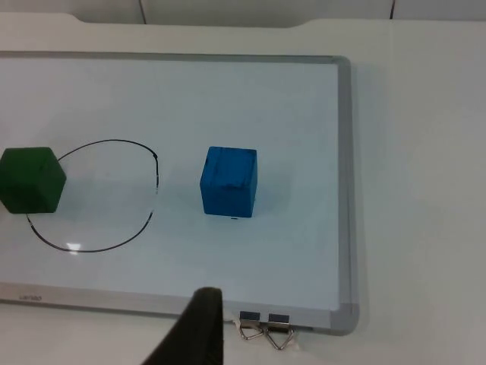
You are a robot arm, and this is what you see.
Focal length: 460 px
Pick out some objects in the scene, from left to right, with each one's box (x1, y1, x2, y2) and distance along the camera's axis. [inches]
- green cube: [0, 147, 66, 214], 17.6 in
- whiteboard: [0, 55, 342, 313], 17.0 in
- blue cube: [200, 147, 257, 217], 16.9 in

